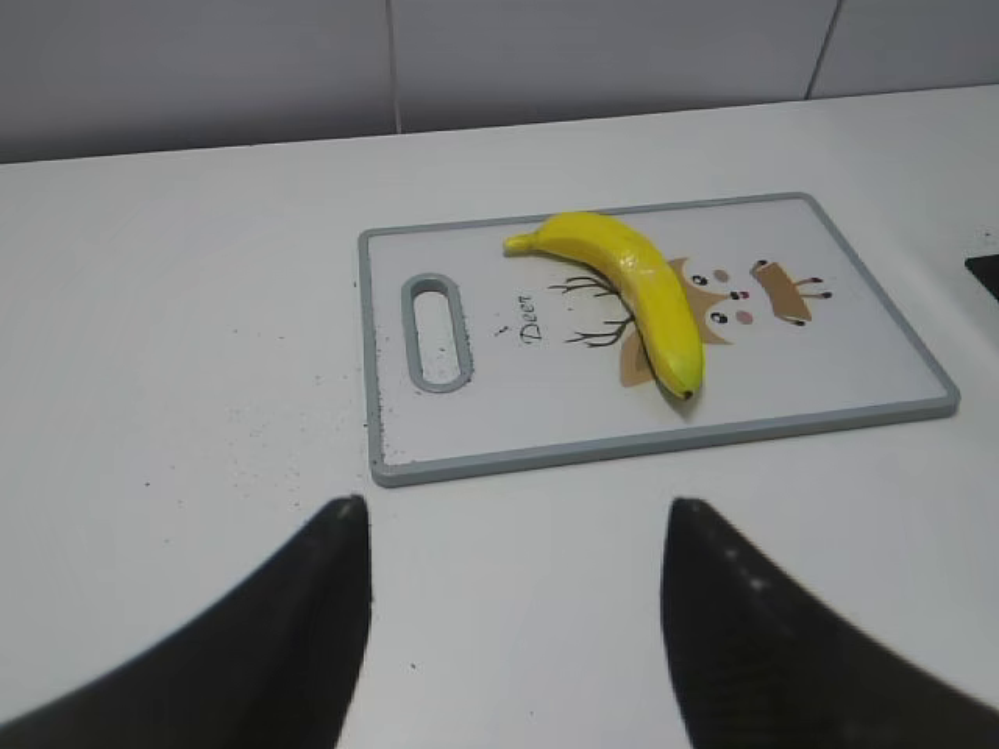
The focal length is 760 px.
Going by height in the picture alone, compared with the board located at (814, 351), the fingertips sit lower.
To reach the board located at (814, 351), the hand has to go right.
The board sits 50.1 cm from the camera.
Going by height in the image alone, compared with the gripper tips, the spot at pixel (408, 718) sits lower.
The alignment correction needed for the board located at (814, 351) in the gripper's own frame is 19.7 cm to the right and 10.4 cm down.
